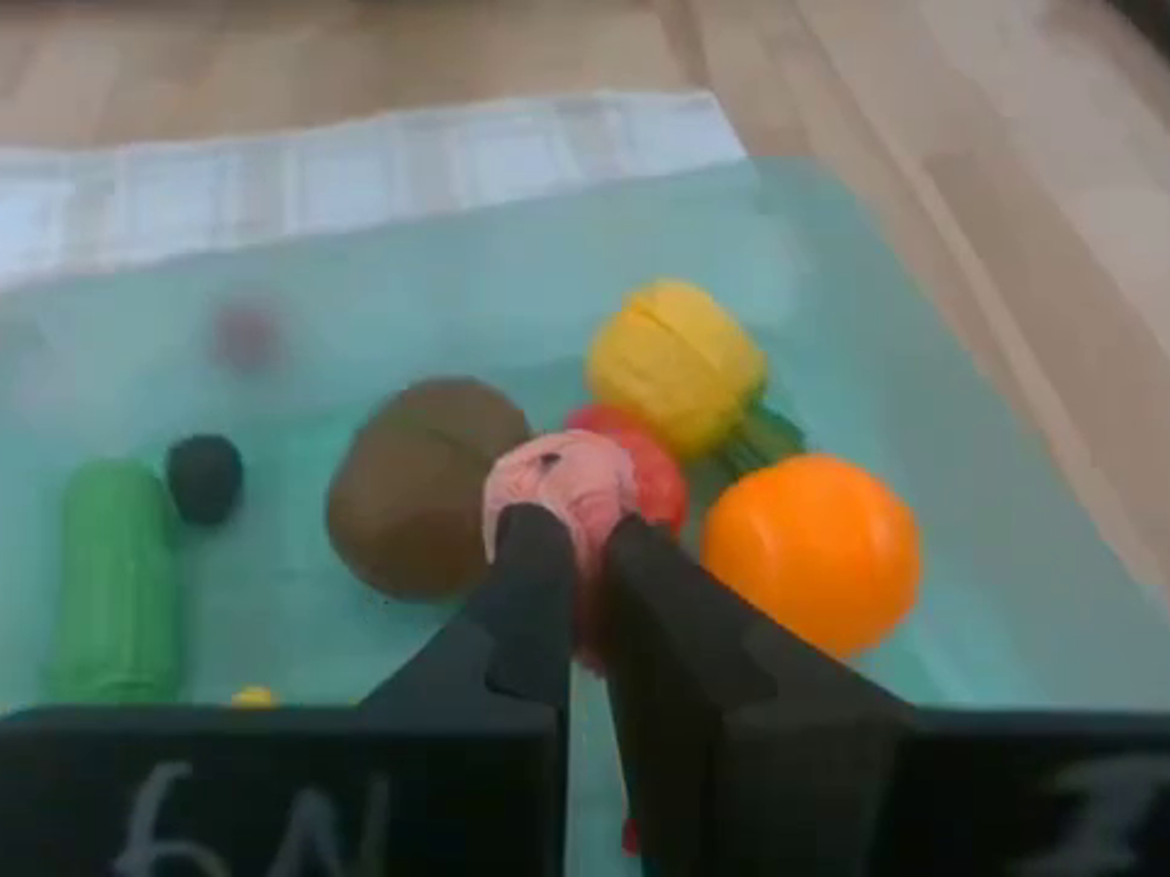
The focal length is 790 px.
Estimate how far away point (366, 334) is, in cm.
25.7
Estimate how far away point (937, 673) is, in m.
0.22
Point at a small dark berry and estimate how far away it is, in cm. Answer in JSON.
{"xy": [203, 476], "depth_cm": 23.8}
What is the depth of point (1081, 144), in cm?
35.3
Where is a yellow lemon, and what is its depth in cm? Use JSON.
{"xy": [673, 361], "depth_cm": 22.9}
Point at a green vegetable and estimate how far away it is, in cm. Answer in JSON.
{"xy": [115, 581], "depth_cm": 21.0}
